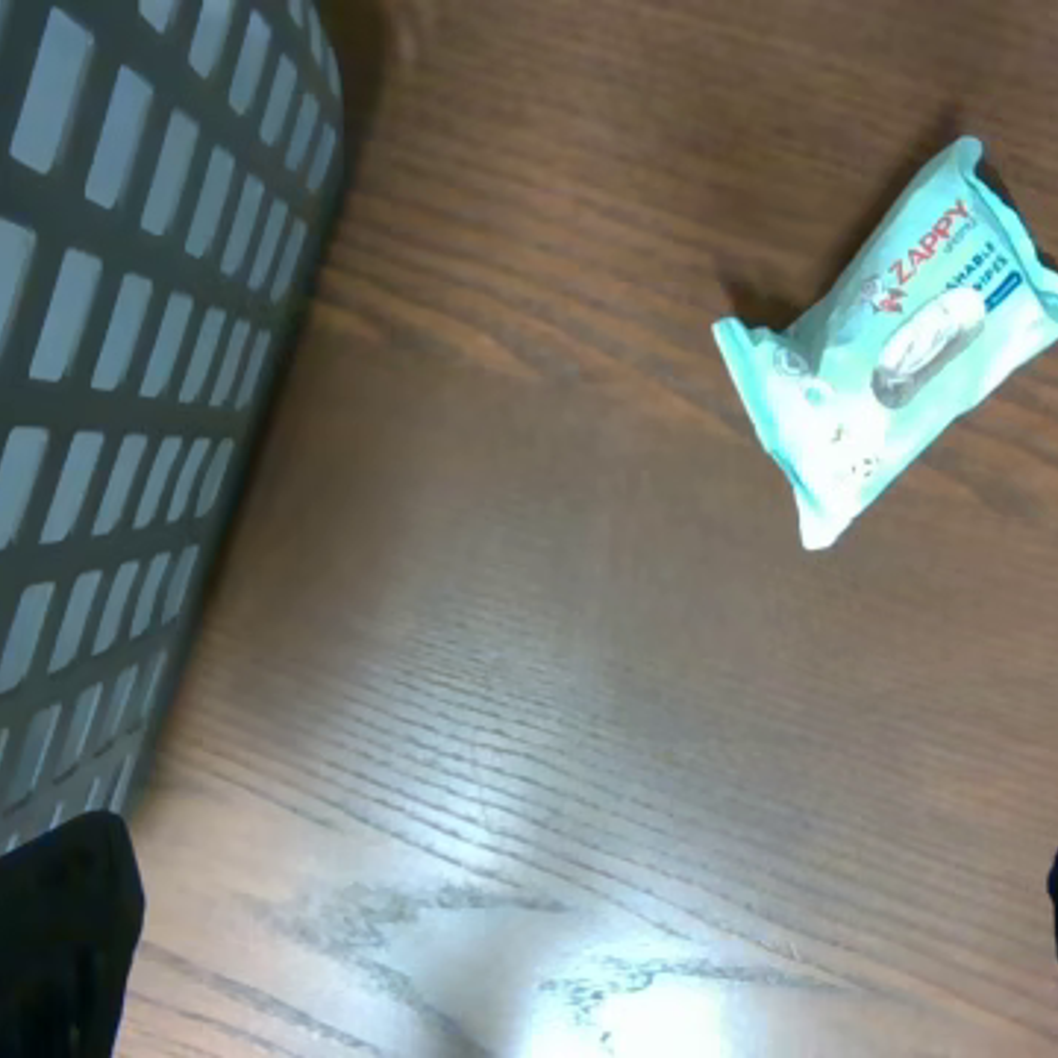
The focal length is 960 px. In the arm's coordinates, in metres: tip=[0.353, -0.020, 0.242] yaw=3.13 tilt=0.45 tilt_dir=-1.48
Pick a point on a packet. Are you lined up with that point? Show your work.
Packet: at (947, 307)
Spot straight below the gripper: (619, 620)
Error right in the picture: about 0.102 m
Error up in the picture: about 0.104 m
Picture right, in the arm's axes = (cos(yaw), sin(yaw)) = (cos(3.13), sin(3.13)) = (-1.000, 0.012)
Picture up, in the arm's axes = (-sin(yaw), cos(yaw)) = (-0.012, -1.000)
Move = error right * picture right + error up * picture up = 0.102 * (-1.000, 0.012) + 0.104 * (-0.012, -1.000) = (-0.103, -0.103) m
Target = tip + move = (0.353, -0.020) + (-0.103, -0.103) = (0.250, -0.123) m
Length of the move = sqrt((-0.103)^2 + (-0.103)^2) = 0.146 m
Lined up (within 0.02 m)? 0.146 >= 0.02, so no
